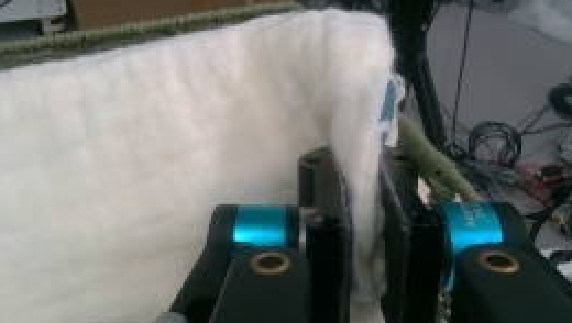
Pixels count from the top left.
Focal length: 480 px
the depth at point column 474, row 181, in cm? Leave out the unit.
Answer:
129.0
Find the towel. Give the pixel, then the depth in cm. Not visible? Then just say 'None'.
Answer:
column 93, row 194, 15.6 cm
